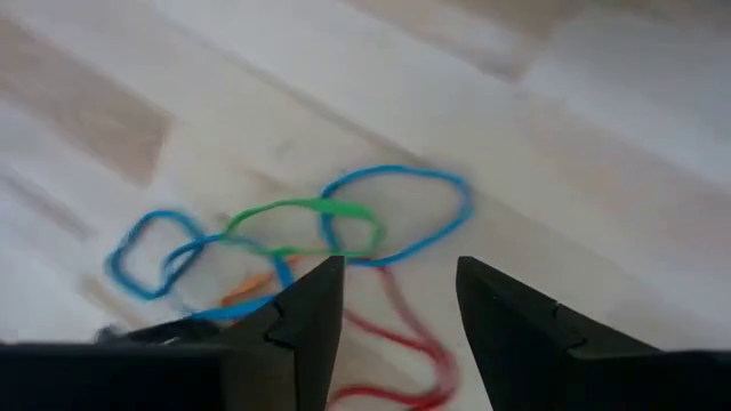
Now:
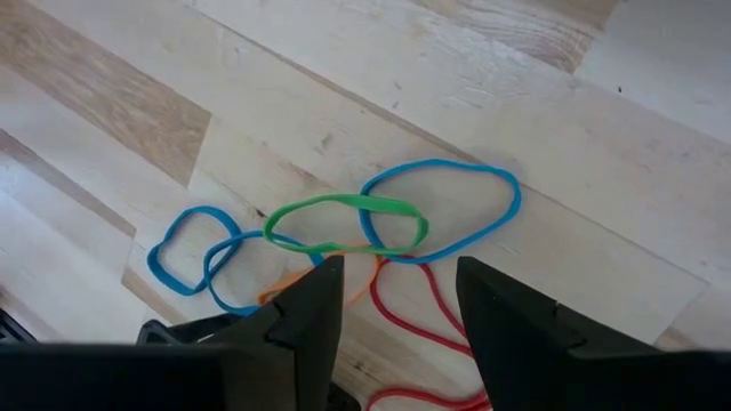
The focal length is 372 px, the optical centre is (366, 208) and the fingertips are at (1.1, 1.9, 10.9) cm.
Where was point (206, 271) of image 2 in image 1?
[167, 275]
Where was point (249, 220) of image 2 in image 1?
[210, 224]
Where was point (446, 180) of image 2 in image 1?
[401, 185]
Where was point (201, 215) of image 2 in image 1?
[162, 218]
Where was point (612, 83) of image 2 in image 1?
[553, 94]
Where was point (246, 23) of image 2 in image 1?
[211, 27]
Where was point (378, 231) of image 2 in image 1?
[337, 234]
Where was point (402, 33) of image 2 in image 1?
[364, 45]
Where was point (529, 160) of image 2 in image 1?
[478, 166]
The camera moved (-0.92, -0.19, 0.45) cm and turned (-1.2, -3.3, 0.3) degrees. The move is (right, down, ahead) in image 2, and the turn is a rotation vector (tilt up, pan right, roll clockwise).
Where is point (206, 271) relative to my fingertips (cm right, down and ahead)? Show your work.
Same point in image 1: (167, 275)
Lens distortion: small, but there's too little parallax to triangulate reliably
Depth ≈ 21.2 cm
Right of the camera = (x - centre x) * depth / focal length = (206 - 366) * 21.2 / 372 = -9.1 cm
Down from the camera = (y - centre y) * depth / focal length = (271 - 208) * 21.2 / 372 = 3.6 cm
Offset = (right, down, depth) - fingertips = (-9.1, 3.6, 21.2) - (1.1, 1.9, 10.9) = (-10.2, 1.7, 10.3) cm
Between the fingers? no
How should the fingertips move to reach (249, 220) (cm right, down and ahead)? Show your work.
Same point in image 1: (210, 224)
Lens distortion: small, but there's too little parallax to triangulate reliably
Depth ≈ 20.0 cm
Right of the camera = (x - centre x) * depth / focal length = (249 - 366) * 20.0 / 372 = -6.3 cm
Down from the camera = (y - centre y) * depth / focal length = (220 - 208) * 20.0 / 372 = 0.6 cm
Offset = (right, down, depth) - fingertips = (-6.3, 0.6, 20.0) - (1.1, 1.9, 10.9) = (-7.4, -1.3, 9.1) cm
Between the fingers? no
